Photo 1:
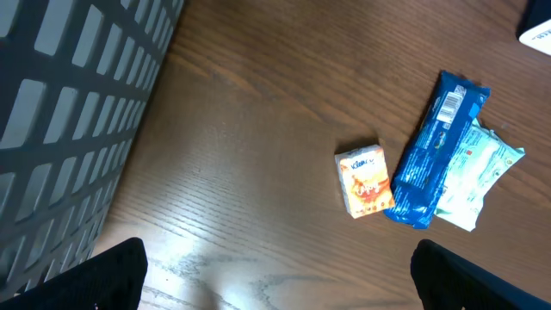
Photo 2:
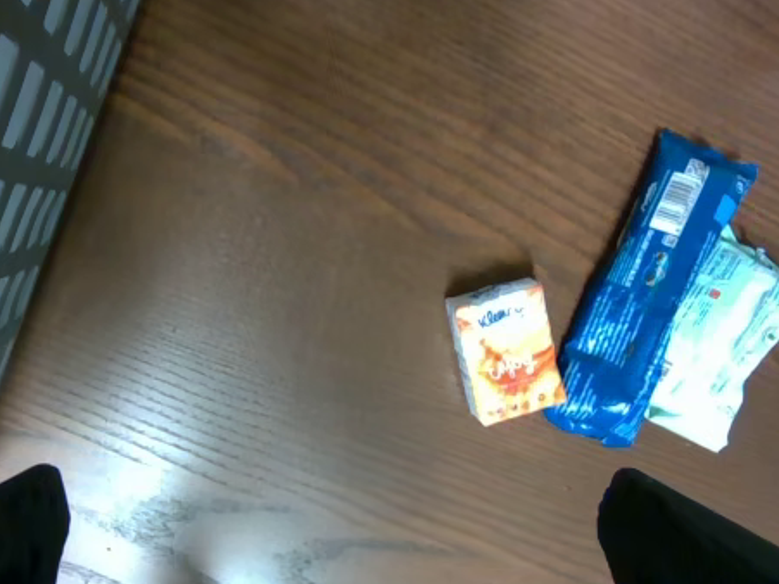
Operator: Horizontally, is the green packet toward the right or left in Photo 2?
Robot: right
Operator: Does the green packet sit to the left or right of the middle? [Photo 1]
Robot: right
